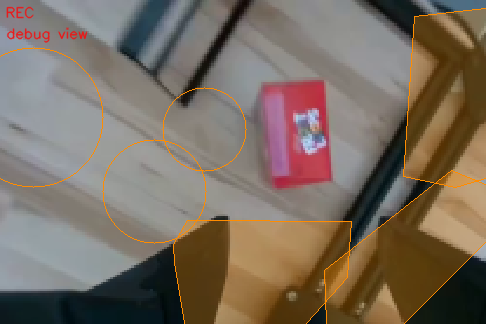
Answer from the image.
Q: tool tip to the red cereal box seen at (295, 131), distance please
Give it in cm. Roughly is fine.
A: 11cm.
